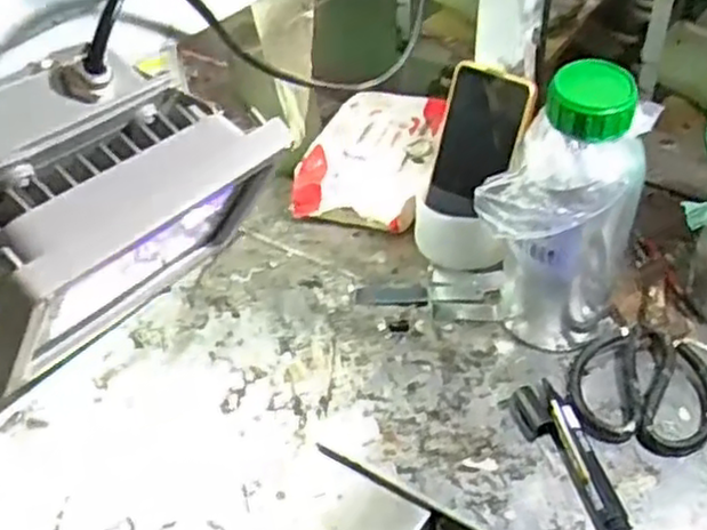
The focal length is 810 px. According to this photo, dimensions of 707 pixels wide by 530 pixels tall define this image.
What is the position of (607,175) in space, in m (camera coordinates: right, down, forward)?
(0.158, -0.056, 0.501)

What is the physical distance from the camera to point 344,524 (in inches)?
20.68

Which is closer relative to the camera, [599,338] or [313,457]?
[313,457]

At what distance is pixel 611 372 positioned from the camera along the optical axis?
1.988 ft

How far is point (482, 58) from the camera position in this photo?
67.5 centimetres

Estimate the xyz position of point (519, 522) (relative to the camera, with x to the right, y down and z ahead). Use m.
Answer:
(0.106, 0.165, 0.514)

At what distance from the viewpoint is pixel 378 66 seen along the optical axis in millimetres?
1317

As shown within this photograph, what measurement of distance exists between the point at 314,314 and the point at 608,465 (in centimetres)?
26.5

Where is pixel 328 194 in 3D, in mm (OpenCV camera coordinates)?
(-23, -64, 746)

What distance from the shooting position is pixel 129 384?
0.627 metres

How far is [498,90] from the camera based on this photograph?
26.20 inches

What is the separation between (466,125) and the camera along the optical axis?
2.241 ft

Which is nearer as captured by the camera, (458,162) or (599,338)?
(599,338)

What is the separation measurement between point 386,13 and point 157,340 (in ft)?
2.606

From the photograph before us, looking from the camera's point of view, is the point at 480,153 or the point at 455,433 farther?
the point at 480,153

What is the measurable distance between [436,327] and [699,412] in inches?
8.20

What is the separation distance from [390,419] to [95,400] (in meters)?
0.220

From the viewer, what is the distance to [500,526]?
51.4 centimetres

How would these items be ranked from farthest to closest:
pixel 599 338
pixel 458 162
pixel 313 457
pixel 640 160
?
pixel 458 162 > pixel 599 338 > pixel 313 457 > pixel 640 160

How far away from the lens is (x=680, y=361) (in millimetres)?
600

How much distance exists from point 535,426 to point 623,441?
0.062 meters

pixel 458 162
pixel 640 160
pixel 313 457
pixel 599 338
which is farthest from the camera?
pixel 458 162

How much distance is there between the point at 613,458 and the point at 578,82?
0.833 ft
